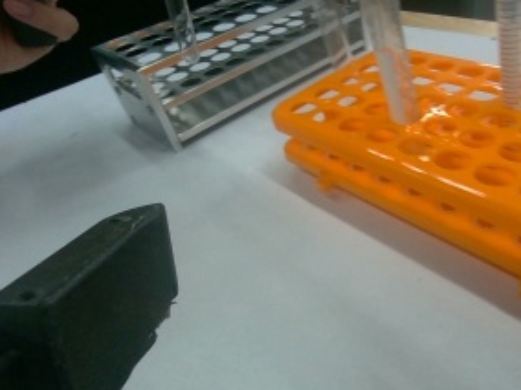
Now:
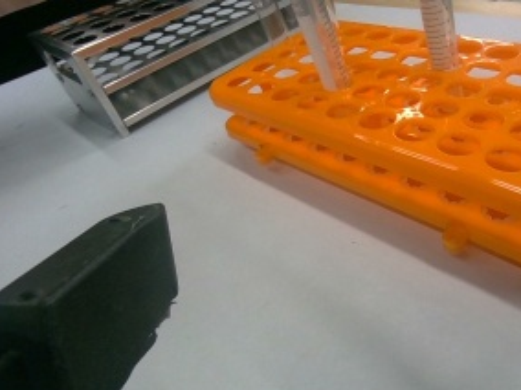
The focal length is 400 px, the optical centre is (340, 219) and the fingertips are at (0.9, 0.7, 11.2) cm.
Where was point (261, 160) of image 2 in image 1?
[321, 187]
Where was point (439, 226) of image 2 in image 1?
[514, 271]
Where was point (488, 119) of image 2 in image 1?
out of view
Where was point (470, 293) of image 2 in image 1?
out of view
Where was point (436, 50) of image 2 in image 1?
[511, 89]
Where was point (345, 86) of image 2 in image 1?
[412, 119]
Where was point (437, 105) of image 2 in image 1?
[509, 145]
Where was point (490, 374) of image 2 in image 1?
out of view
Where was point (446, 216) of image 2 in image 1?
out of view
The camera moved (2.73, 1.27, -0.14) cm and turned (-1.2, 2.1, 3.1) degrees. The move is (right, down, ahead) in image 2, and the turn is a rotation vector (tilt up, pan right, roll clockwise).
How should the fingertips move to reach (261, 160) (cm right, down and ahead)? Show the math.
Same point in image 1: (321, 187)
Lens distortion: small
With the camera's turn undone = (321, 187) rotated by (1.2, -2.1, -3.1) degrees = (304, 180)
Shift in x = 304 - 261 = 43 px
Pixels from centre = 304 - 340 = -36 px
Depth = (focal length * move right - pixels from centre * move ahead) / shift = (400 * 2.73 - (-36) * (-0.14)) / 43 = (1092 - 5.04) / 43 = 1086.96 / 43 = 25.3 cm
Right of the camera = (x - centre x) * depth / focal length = (261 - 340) * 25.3 / 400 = -5.0 cm
Down from the camera = (y - centre y) * depth / focal length = (160 - 219) * 25.3 / 400 = -3.7 cm
From the fingertips = (right, down, depth) - fingertips = (-5.0, -3.7, 25.3) - (0.9, 0.7, 11.2) = (-5.9, -4.4, 14.1) cm
Would closing now pinch that exact spot? no
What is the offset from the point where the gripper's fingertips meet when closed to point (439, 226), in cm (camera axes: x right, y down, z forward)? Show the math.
Same point in image 1: (514, 271)
Lens distortion: small
With the camera's turn undone = (514, 271) rotated by (1.2, -2.1, -3.1) degrees = (499, 253)
Shift in x = 499 - 439 = 60 px
Pixels from centre = 499 - 340 = 159 px
Depth = (focal length * move right - pixels from centre * move ahead) / shift = (400 * 2.73 - 159 * (-0.14)) / 60 = (1092 - (-22.26)) / 60 = 1114.26 / 60 = 18.6 cm
Right of the camera = (x - centre x) * depth / focal length = (439 - 340) * 18.6 / 400 = 4.6 cm
Down from the camera = (y - centre y) * depth / focal length = (226 - 219) * 18.6 / 400 = 0.3 cm
From the fingertips = (right, down, depth) - fingertips = (4.6, 0.3, 18.6) - (0.9, 0.7, 11.2) = (3.7, -0.4, 7.4) cm
Would closing now pinch that exact spot? no
